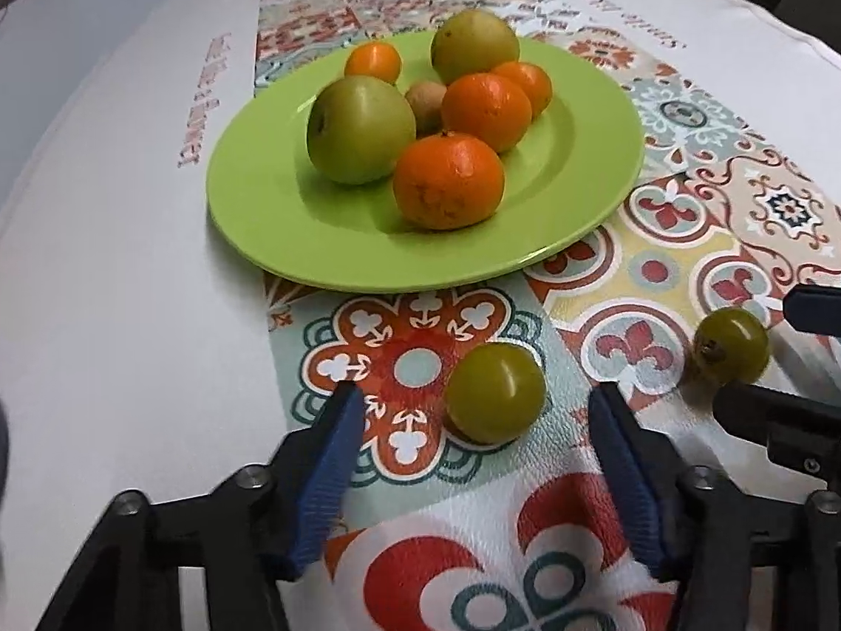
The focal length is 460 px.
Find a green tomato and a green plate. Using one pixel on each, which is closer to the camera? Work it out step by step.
Green tomato: at (495, 393), depth ≈ 11.9 cm
Green plate: at (310, 230), depth ≈ 17.5 cm
Compare the depths: 11.9 < 17.5
Answer: green tomato
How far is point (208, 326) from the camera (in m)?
0.161
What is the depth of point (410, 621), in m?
0.098
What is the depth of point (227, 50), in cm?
35.6
